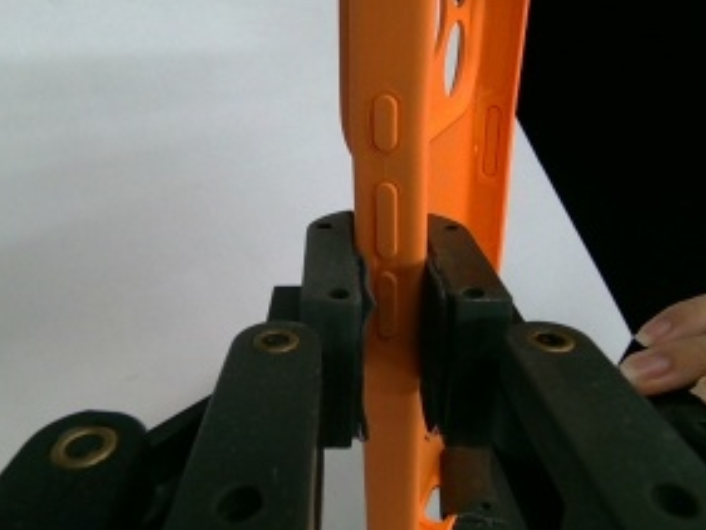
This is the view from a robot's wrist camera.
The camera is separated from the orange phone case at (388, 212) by 90 millimeters.
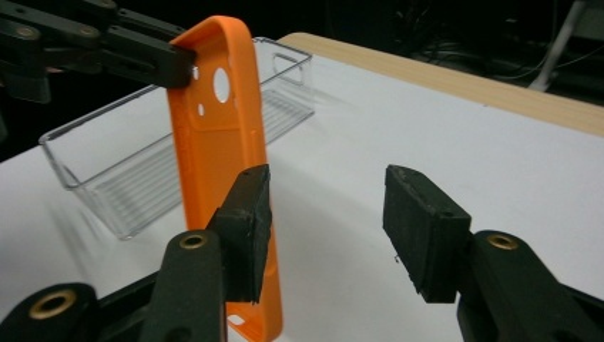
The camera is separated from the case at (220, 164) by 167 millimeters.
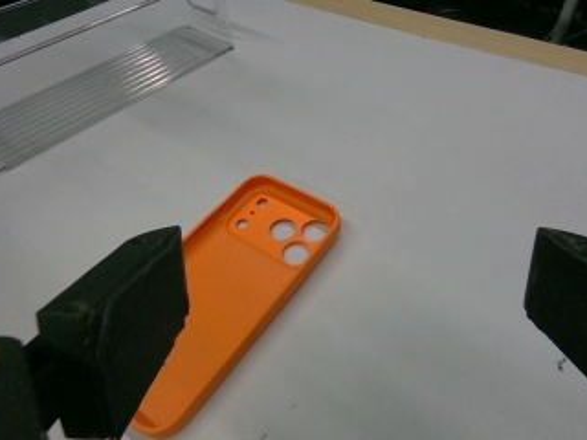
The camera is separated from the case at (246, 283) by 233 millimeters.
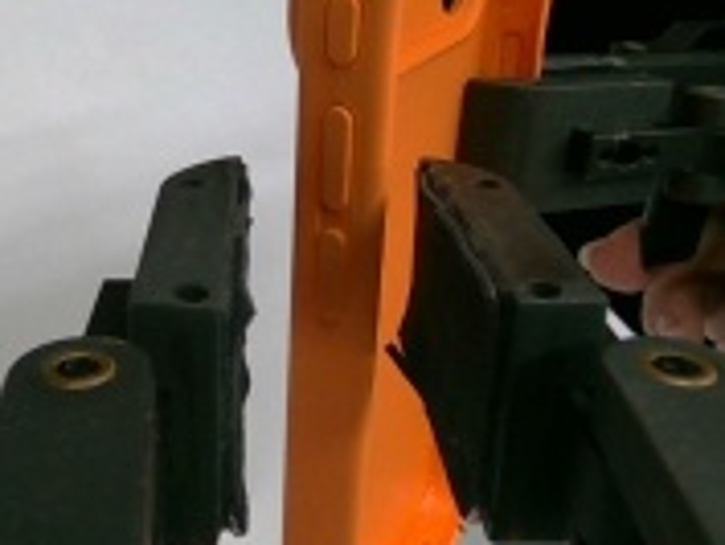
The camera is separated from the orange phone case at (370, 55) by 86 millimeters.
